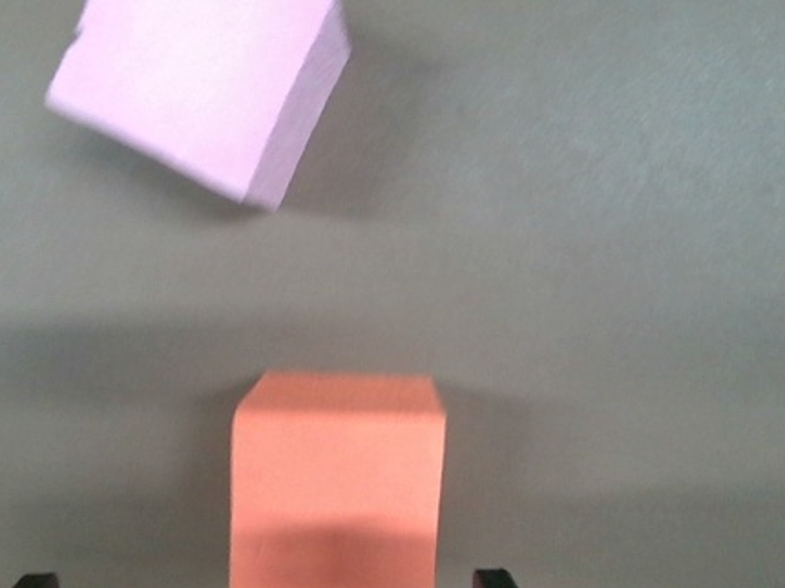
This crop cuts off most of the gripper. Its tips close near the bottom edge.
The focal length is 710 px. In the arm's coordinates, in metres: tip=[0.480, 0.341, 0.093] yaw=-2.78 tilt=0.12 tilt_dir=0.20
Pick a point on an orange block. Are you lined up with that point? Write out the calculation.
Orange block: at (338, 495)
Where the gripper would land: (291, 520)
Offset right in the image ≈ 0.014 m
Offset up in the image ≈ 0.008 m
Image right, in the arm's axes = (cos(yaw), sin(yaw)) = (cos(-2.78), sin(-2.78)) = (-0.935, -0.354)
Image up, in the arm's axes = (-sin(yaw), cos(yaw)) = (0.354, -0.935)
Move = offset right × image right + offset up × image up = 0.014 × (-0.935, -0.354) + 0.008 × (0.354, -0.935) = (-0.010, -0.012) m
New position = tip + move = (0.480, 0.341) + (-0.010, -0.012) = (0.470, 0.329) m
Distance to move = √((-0.010)² + (-0.012)²) = 0.016 m
Lined up (within 0.02 m)? 0.016 < 0.02, so yes
